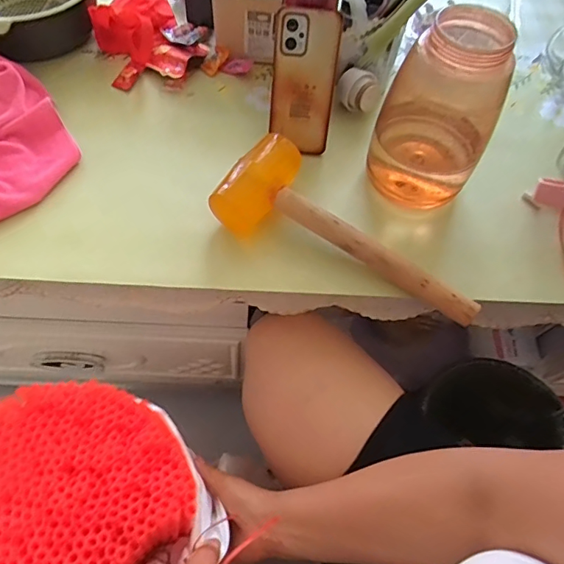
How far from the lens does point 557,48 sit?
0.790 meters

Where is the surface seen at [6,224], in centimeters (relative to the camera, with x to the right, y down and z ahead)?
(-31.7, -6.6, 54.2)

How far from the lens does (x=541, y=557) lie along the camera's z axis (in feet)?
1.047

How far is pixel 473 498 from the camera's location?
1.233 feet

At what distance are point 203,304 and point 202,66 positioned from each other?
0.389 meters

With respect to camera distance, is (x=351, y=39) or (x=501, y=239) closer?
(x=501, y=239)

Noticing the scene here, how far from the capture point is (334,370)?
546 mm

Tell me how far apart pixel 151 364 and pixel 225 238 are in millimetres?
306

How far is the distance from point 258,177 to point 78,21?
16.10 inches

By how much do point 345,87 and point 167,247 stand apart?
34.5 cm

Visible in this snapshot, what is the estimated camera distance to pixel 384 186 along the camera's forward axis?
604 millimetres

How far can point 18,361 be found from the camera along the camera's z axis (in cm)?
74.9

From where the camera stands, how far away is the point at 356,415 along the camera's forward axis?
0.525 metres

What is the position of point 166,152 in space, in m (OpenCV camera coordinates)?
(-0.150, -0.169, 0.622)

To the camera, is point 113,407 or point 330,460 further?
point 330,460

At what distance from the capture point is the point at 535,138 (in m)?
0.658

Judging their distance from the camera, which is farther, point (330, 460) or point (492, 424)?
point (492, 424)

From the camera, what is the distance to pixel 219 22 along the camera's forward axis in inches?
27.41

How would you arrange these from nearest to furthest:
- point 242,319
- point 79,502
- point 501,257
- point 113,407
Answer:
1. point 79,502
2. point 113,407
3. point 501,257
4. point 242,319

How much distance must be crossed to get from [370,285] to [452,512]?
239mm

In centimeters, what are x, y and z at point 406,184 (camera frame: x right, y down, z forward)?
(15.3, -12.1, 60.3)

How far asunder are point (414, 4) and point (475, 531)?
60.7cm

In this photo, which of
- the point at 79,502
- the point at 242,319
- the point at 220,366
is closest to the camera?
the point at 79,502
